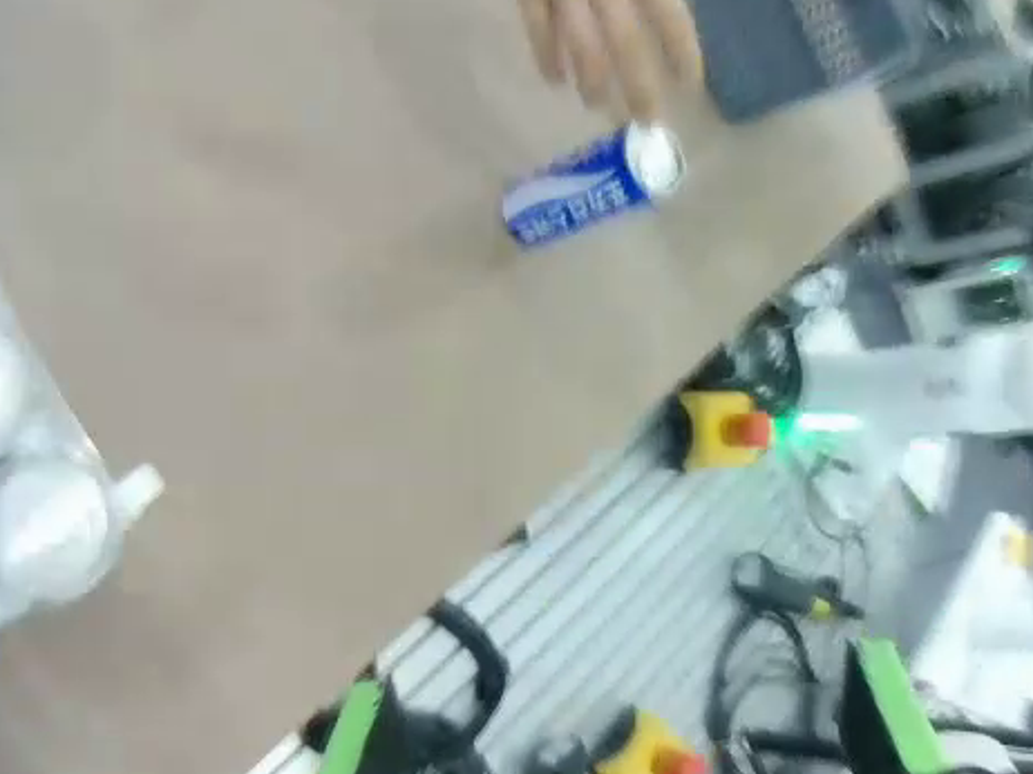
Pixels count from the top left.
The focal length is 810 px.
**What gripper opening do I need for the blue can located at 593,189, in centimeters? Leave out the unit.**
4.9

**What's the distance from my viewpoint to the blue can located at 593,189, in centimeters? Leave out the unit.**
49.2

